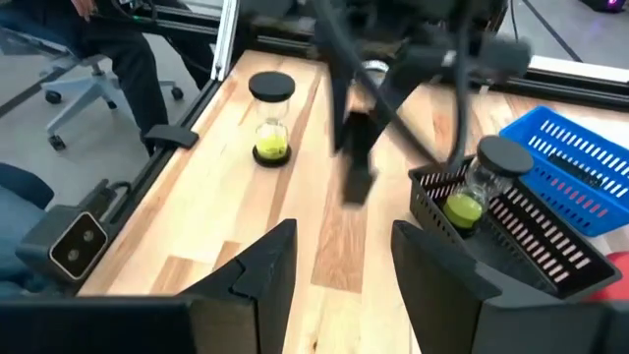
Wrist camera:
Query: Find the offset of the black tray at 523,241 from the fingertip point, expressed in the gripper frame.
Result: 200 millimeters right, 116 millimeters down, 184 millimeters forward
